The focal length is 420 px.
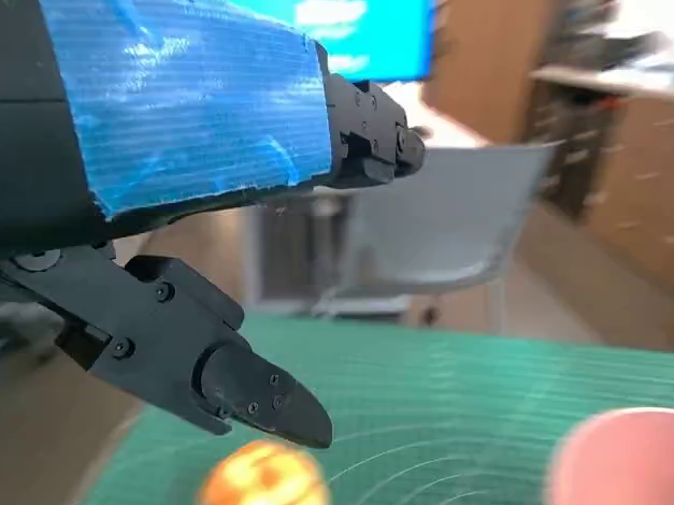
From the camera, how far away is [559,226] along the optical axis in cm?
236.3

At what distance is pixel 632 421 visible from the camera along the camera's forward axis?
26.6cm

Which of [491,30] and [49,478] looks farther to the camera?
[491,30]

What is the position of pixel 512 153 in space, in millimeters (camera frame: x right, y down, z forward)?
(331, -188, 796)

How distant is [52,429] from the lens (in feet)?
3.677

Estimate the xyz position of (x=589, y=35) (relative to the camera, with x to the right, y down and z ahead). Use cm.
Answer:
(146.7, -125.9, 243.7)

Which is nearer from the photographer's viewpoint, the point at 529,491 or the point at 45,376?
the point at 529,491

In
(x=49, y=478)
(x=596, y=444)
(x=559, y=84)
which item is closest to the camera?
(x=596, y=444)

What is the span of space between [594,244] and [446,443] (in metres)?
2.213

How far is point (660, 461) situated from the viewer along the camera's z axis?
0.877ft

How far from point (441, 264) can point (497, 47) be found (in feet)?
7.518

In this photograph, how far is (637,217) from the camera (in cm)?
193.9

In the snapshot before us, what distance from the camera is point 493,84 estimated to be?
2.771 meters

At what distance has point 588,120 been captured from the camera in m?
2.287

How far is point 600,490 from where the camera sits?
265 mm

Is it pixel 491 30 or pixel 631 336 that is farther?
pixel 491 30

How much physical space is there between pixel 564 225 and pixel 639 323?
95.1 cm

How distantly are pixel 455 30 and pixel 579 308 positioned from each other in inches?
76.21

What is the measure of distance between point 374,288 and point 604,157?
1829mm

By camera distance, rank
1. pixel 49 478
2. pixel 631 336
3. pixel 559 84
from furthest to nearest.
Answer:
pixel 559 84 > pixel 631 336 > pixel 49 478

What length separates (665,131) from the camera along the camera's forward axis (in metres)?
1.825

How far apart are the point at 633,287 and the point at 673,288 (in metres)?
0.136

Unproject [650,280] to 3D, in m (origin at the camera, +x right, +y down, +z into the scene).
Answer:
(1.369, 0.124, 1.830)
